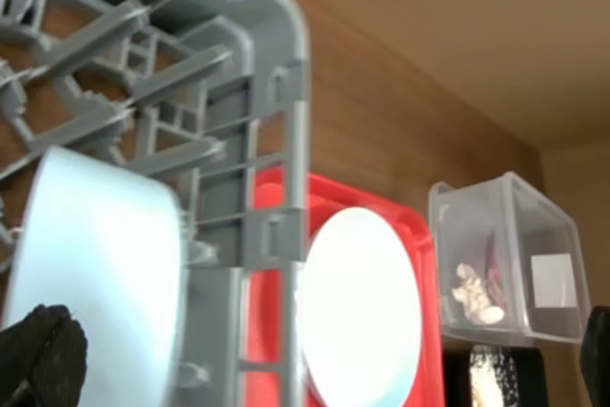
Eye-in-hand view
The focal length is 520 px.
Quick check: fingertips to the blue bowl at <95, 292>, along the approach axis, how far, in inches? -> 2.0 inches.
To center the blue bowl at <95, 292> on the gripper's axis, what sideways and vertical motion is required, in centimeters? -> Left 7.2 centimeters, down 3.6 centimeters.
